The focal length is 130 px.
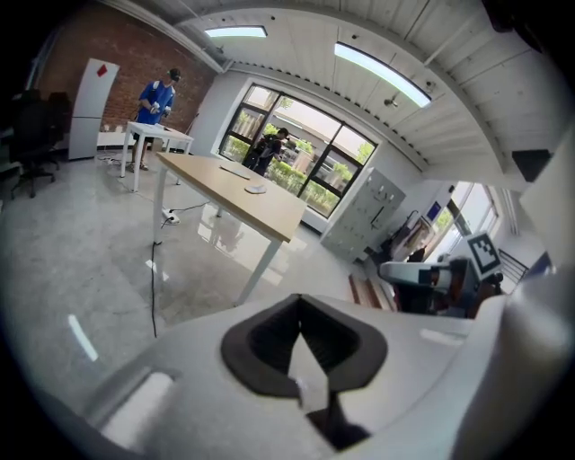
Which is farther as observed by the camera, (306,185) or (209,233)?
(306,185)

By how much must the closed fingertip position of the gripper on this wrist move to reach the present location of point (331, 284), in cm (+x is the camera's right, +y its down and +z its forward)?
(51.5, 70.4, 158.5)

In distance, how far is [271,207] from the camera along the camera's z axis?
76.5 centimetres

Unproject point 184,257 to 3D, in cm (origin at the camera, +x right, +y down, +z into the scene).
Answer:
(-85.7, 23.4, 89.1)

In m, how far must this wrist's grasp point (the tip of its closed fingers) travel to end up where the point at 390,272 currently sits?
0.151

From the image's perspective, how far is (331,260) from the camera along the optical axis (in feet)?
7.484

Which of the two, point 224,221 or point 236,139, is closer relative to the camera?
point 224,221

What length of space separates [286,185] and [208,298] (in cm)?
277.9

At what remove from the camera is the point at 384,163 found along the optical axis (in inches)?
88.59

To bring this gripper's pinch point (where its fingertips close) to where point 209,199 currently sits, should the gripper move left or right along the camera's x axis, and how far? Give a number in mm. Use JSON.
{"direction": "left", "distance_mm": 410}

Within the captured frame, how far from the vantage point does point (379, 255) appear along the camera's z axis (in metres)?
2.716

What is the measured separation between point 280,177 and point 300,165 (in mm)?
531

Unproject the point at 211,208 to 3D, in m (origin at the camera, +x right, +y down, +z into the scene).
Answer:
(-1.077, -0.253, 1.626)

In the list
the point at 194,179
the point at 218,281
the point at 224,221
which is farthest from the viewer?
the point at 224,221

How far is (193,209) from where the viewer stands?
4.585 feet

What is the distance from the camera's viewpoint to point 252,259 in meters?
1.328

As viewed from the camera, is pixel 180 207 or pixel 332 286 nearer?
pixel 180 207

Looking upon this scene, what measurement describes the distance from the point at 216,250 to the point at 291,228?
2.878ft

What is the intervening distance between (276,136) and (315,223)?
1.912 m

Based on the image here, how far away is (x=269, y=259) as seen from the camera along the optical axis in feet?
2.119

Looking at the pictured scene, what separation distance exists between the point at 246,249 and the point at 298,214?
2.596 ft

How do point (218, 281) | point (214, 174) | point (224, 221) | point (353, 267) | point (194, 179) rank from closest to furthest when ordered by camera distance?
1. point (194, 179)
2. point (214, 174)
3. point (218, 281)
4. point (224, 221)
5. point (353, 267)

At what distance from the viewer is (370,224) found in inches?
91.13

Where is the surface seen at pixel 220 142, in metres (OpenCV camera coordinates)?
(-1.814, -2.152, 2.824)

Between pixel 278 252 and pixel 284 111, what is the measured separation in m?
3.058

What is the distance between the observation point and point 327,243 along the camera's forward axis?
2.587 metres

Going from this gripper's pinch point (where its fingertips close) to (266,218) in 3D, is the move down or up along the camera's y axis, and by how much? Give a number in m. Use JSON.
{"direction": "up", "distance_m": 0.096}
